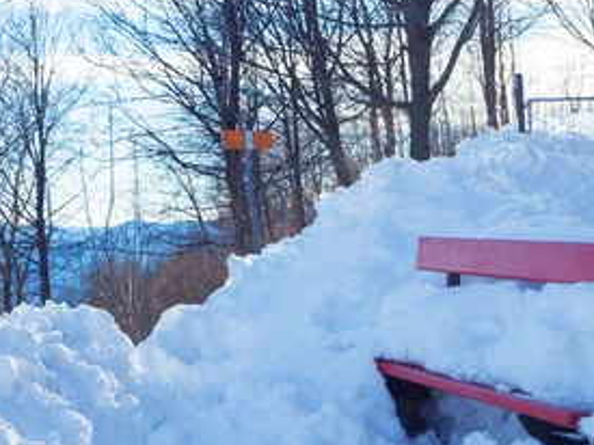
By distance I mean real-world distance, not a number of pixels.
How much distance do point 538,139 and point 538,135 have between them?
740 millimetres

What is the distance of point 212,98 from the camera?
2597cm

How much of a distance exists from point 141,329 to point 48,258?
10388 mm

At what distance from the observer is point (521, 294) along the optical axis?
18.3ft

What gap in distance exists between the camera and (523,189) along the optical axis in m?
10.4

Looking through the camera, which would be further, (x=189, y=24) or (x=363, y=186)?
(x=189, y=24)

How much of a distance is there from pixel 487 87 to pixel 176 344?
16.0 metres

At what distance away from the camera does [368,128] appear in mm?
25097

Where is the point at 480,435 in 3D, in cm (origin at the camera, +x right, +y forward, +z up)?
(91, 504, -105)

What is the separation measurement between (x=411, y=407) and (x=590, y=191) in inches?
227

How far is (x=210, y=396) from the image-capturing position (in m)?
6.20

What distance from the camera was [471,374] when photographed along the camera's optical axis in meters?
5.30

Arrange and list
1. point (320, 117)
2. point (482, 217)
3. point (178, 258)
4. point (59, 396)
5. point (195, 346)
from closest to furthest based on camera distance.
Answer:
point (59, 396) → point (195, 346) → point (482, 217) → point (320, 117) → point (178, 258)

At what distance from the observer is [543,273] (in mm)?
5395

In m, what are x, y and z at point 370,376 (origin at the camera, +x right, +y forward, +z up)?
(0.44, 5.98, -0.91)

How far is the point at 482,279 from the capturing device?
6338 mm

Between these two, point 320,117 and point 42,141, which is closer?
point 320,117

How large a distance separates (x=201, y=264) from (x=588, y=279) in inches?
786

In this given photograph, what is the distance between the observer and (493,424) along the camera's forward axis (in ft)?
18.5

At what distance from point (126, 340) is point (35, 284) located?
23.4m

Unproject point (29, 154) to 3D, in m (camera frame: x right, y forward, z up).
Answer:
(-7.94, 29.58, 2.03)

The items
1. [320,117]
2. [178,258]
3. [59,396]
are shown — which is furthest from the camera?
[178,258]
